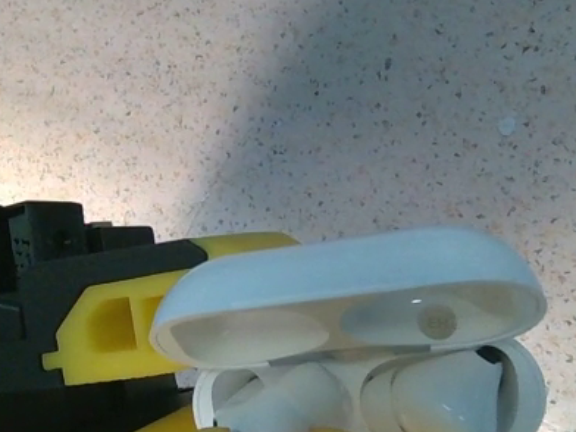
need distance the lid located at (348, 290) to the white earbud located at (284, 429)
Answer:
2.7 cm
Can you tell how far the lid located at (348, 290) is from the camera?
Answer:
8.0 cm
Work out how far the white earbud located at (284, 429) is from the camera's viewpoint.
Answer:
8.9 cm
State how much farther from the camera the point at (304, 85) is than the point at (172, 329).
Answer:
22.0 cm
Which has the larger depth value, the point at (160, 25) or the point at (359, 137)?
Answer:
The point at (160, 25)
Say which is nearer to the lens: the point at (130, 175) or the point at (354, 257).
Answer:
The point at (354, 257)
